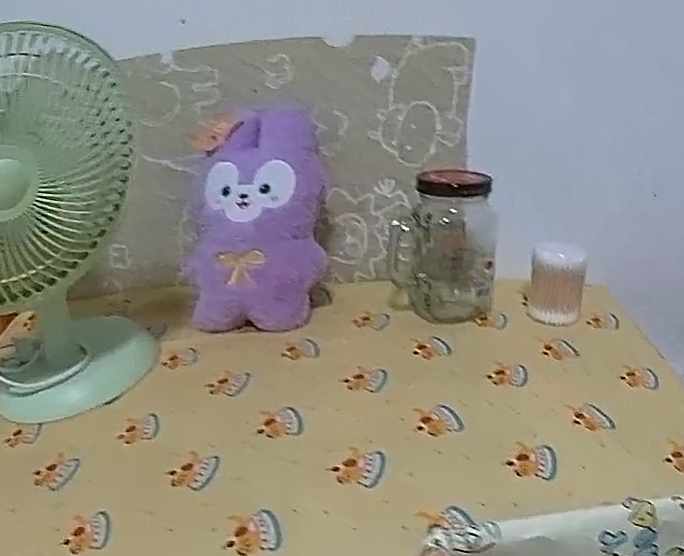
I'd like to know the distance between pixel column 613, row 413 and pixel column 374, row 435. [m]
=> 0.187 m
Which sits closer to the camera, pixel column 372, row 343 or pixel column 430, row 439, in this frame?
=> pixel column 430, row 439
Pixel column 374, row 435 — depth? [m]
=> 0.429 m
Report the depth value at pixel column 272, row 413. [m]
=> 0.466 m
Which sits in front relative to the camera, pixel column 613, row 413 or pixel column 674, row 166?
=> pixel column 613, row 413
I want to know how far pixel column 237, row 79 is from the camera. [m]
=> 0.633 m
